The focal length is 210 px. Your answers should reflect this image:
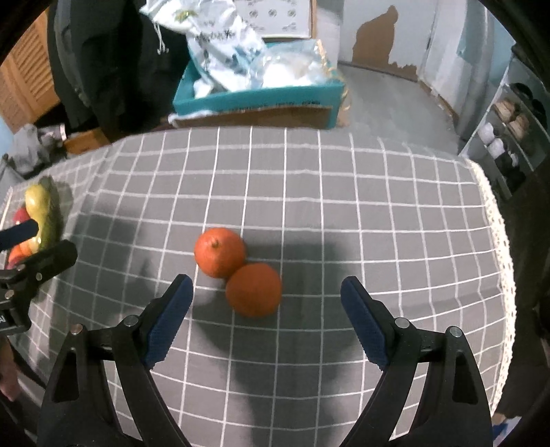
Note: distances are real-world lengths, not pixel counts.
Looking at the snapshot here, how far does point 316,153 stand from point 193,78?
443mm

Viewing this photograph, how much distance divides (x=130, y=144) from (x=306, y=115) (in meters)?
0.344

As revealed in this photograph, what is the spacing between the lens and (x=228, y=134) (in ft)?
0.798

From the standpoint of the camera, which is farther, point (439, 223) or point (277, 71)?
point (277, 71)

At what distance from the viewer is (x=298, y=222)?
0.214m

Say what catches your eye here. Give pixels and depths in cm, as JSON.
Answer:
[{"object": "counter", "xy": [344, 206], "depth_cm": 21.6}]

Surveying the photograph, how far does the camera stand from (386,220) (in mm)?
206

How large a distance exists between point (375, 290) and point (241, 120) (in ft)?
1.292

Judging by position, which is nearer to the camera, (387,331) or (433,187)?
(387,331)

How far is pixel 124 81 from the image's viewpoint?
1.305ft

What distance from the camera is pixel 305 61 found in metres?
0.345

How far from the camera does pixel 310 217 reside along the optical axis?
0.215m

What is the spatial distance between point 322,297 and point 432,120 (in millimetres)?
1323

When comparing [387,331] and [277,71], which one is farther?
[277,71]

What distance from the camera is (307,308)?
7.05 inches

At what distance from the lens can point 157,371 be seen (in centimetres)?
14.7

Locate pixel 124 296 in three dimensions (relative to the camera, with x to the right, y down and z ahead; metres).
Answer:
(-0.151, 0.079, 0.180)

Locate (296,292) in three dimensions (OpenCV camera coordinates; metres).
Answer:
(0.028, 0.064, 0.186)
